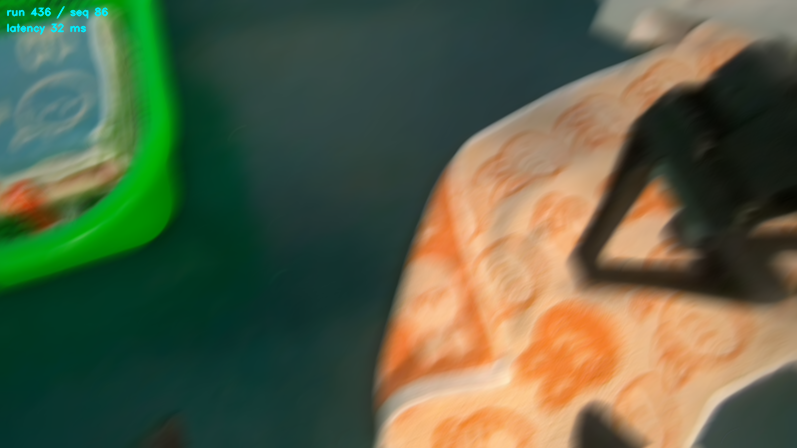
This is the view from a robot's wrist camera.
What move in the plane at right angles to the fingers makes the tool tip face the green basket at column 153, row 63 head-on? 4.9 inches left / 1.8 inches up
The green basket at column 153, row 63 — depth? around 8.6 inches
